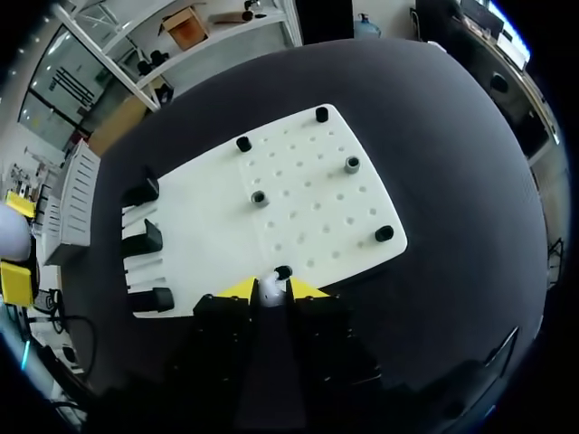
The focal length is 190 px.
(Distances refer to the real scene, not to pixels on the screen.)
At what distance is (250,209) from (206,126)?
0.134 m

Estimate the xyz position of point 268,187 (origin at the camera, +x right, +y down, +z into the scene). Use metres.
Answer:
(-0.008, -0.020, 0.164)

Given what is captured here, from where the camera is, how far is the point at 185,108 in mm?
239

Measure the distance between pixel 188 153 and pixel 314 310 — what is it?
213mm

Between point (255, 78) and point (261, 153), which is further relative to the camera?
point (255, 78)

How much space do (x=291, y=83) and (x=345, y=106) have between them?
0.078 metres

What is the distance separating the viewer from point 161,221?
18.1 centimetres

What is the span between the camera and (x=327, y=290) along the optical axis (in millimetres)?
134

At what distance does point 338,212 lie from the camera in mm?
145

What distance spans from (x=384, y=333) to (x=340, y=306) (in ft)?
0.290

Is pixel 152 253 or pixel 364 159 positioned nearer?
pixel 364 159

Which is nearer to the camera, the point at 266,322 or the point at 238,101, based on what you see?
the point at 266,322

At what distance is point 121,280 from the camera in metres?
0.182

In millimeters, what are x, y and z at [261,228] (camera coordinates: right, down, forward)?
(-14, 14, 155)

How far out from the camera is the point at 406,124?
0.157 m

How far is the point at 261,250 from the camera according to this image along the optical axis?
5.91 inches

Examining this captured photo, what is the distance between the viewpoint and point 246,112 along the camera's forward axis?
0.203 m

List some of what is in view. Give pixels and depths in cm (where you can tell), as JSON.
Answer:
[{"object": "small white earbud", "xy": [269, 291]}, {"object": "black holder", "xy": [282, 272], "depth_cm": 13.4}, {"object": "white board", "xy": [209, 225], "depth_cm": 16.6}]
